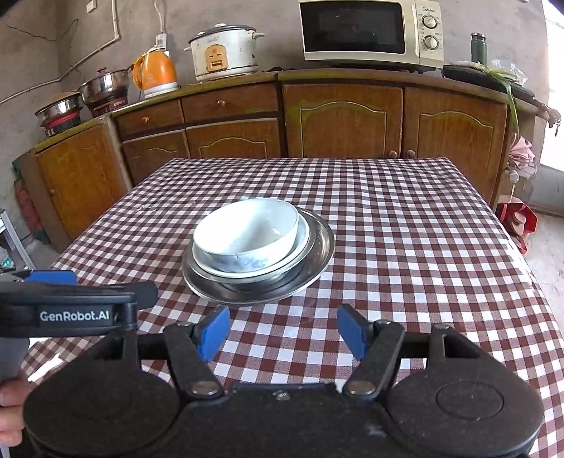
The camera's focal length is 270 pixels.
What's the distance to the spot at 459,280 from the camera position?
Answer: approx. 30.1 centimetres
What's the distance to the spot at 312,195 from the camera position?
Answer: approx. 53.6 centimetres
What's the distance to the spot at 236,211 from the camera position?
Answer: approx. 36.2 centimetres
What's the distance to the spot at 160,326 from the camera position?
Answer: approx. 29.6 centimetres
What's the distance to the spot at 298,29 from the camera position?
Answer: approx. 100.5 centimetres
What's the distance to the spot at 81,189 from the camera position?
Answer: approx. 99.3 centimetres
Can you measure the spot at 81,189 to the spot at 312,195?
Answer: approx. 111.7 centimetres
